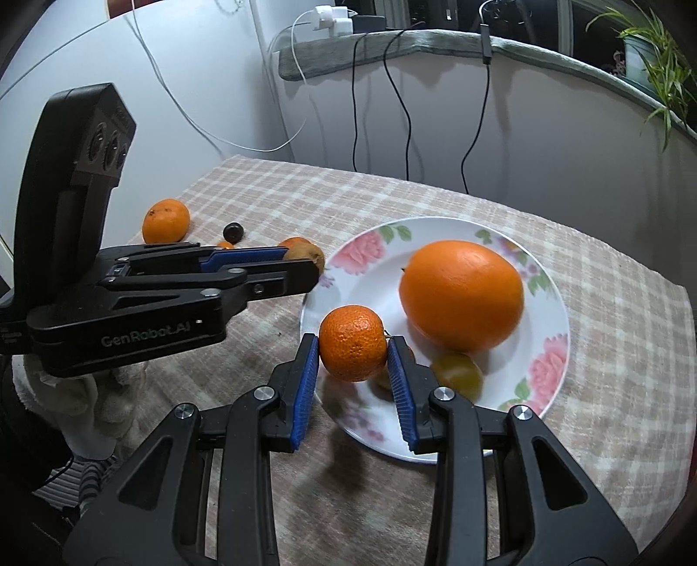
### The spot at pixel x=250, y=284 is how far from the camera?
0.115m.

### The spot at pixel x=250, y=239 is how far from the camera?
0.280m.

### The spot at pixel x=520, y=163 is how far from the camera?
0.354m.

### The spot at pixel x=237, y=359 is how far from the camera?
0.185m.

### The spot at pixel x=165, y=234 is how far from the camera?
0.279m.

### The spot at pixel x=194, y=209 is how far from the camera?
0.354m.

